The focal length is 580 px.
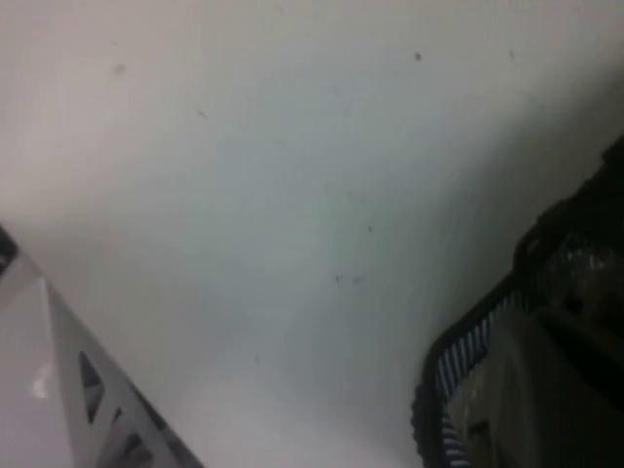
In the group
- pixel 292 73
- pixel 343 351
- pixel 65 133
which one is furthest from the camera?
pixel 65 133

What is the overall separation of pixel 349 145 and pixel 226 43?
0.112m

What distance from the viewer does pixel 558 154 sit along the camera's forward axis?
0.918 feet

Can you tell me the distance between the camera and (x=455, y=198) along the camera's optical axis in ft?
0.968

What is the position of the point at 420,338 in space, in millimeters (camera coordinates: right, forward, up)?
(58, 290, -48)

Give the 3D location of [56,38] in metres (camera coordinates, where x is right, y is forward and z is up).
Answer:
(-0.180, 0.430, 0.147)

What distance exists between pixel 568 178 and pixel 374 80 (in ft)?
0.374

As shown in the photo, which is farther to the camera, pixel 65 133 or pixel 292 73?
pixel 65 133

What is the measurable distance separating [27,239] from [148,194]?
103 millimetres

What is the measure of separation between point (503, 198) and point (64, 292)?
10.81 inches

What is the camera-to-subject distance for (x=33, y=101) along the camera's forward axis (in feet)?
1.391

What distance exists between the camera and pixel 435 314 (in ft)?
0.949

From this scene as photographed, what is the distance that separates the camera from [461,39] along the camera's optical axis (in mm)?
309

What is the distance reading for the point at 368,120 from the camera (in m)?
0.321

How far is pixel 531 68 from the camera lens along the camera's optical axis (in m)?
0.292

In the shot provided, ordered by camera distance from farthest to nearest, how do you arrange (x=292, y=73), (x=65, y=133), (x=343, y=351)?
(x=65, y=133) > (x=292, y=73) > (x=343, y=351)

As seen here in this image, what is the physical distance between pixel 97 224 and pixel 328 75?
17.6cm

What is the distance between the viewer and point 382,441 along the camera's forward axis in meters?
0.288

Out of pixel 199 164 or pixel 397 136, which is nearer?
pixel 397 136

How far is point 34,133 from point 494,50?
1.023ft

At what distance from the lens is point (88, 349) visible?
35.7 centimetres

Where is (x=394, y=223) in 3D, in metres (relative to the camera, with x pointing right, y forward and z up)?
(0.047, 0.305, 0.009)

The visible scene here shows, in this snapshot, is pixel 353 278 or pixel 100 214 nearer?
pixel 353 278
